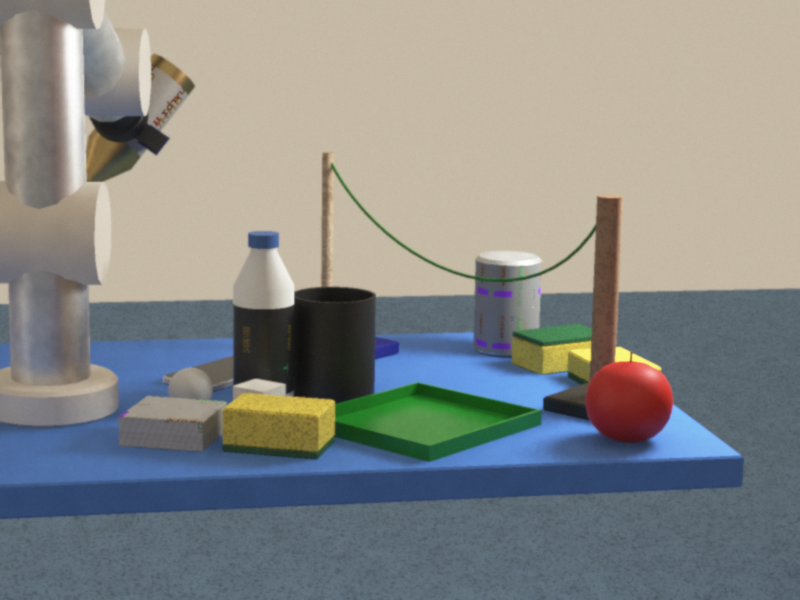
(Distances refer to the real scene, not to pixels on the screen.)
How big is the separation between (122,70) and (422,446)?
1.943ft

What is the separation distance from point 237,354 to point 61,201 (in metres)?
0.228

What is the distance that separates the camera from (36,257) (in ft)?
5.043

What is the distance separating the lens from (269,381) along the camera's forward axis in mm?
1599

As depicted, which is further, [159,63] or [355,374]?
[159,63]

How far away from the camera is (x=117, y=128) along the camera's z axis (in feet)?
6.473

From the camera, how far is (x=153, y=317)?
5856 mm

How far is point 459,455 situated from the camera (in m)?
1.493

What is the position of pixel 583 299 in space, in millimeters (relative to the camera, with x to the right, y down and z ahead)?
(694, -2, 6310)

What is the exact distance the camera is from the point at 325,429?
4.887ft

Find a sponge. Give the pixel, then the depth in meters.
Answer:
[279, 426], 1.473 meters

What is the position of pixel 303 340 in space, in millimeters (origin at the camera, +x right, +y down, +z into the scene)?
(-95, 40, 1646)

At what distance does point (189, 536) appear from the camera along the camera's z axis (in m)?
3.640

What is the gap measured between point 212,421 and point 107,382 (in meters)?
0.137

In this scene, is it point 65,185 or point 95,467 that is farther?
point 65,185

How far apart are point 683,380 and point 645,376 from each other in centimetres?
364.4

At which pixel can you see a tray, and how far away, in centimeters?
[429, 420], 159.4 centimeters

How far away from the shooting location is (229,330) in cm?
567.2

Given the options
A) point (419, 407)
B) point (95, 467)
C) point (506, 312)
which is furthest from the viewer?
point (506, 312)
